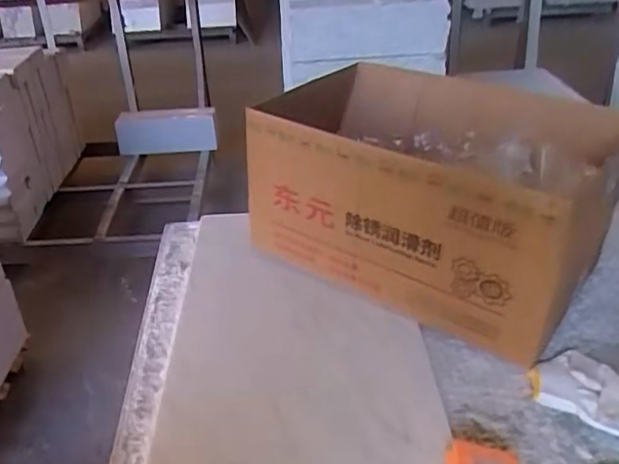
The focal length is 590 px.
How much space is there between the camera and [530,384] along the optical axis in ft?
2.18

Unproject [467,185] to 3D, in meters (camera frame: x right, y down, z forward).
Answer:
(0.159, -0.047, 0.616)

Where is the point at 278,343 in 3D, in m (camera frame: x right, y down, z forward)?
(-0.038, 0.137, 0.722)

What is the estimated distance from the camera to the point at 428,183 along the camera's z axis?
0.64 m

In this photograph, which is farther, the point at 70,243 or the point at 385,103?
the point at 70,243

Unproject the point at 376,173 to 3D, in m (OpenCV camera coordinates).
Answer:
(0.074, -0.066, 0.672)

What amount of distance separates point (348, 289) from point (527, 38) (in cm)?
205.2

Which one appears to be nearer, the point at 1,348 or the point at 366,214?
the point at 366,214

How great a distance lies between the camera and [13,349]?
1533mm

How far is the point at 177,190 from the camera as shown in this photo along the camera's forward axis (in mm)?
2654

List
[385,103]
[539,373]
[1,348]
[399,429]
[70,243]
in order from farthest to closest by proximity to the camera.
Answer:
[70,243], [1,348], [385,103], [539,373], [399,429]

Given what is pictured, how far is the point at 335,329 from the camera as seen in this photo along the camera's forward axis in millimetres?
735

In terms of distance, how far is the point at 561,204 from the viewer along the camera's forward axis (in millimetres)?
581

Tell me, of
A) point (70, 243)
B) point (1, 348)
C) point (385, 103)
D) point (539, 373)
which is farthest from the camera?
point (70, 243)

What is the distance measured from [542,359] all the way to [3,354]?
1357mm

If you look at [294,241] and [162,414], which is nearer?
[162,414]

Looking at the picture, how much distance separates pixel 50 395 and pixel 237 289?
123.3 cm

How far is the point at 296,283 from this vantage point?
0.81 m

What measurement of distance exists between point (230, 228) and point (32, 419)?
42.63 inches

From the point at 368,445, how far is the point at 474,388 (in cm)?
15.2

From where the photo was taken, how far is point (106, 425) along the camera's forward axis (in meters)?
1.63

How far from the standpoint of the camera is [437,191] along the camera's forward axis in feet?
2.09

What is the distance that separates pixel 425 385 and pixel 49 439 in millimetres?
1291
